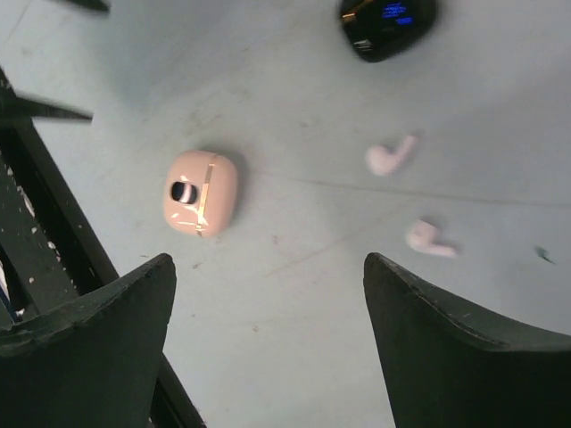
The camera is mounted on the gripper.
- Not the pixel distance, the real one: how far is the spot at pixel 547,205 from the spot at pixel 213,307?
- 8.5 in
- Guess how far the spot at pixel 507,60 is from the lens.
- 8.8 in
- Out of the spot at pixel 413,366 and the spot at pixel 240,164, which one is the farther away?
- the spot at pixel 240,164
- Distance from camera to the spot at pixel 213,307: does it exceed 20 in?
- no
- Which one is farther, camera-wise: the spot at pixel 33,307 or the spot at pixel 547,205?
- the spot at pixel 33,307
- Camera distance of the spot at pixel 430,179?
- 9.3 in
